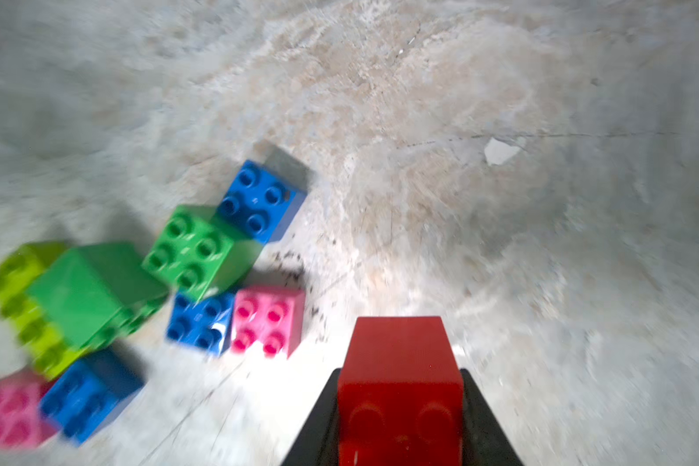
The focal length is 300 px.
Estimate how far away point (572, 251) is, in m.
0.174
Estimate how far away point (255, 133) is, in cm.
17.1
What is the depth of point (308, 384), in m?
0.173
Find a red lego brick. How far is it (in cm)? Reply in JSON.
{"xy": [399, 387], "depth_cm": 7.2}
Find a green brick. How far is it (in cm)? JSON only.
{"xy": [200, 255], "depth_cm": 13.1}
